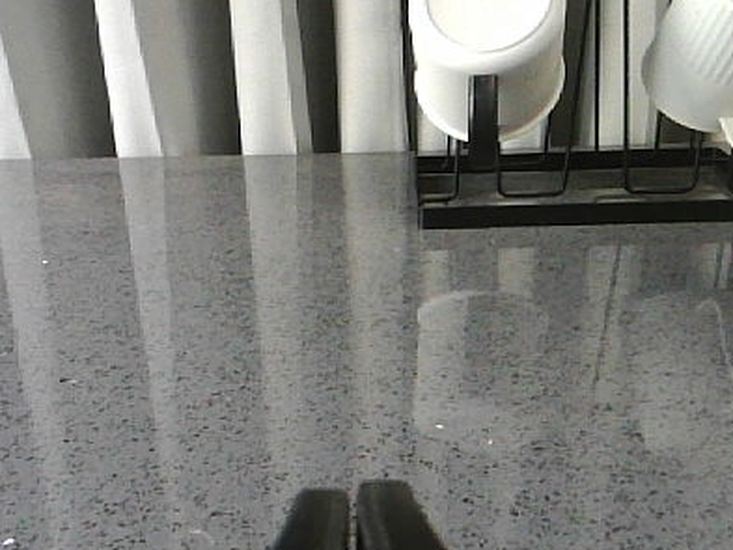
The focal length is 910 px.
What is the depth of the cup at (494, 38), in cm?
49.5
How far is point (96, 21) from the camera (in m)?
0.77
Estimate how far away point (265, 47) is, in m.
0.72
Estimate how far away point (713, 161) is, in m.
0.64
